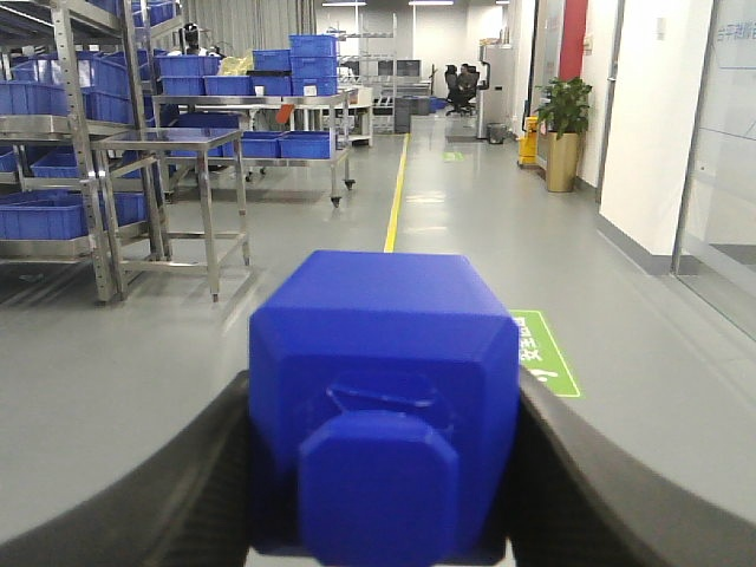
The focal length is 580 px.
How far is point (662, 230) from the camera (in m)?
3.180
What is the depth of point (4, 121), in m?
2.479
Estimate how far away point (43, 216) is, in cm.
260.2
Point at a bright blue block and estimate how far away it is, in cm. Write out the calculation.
Pixel: (399, 333)
Edges: (249, 407), (516, 411)
Span in pixels = sqrt((516 - 249)^2 + (411 - 407)^2) = 267 px
Real span ≈ 4.5 cm
Distance from the camera = focal length * real span / span in pixels = 580 * 4.5 / 267 = 9.8 cm
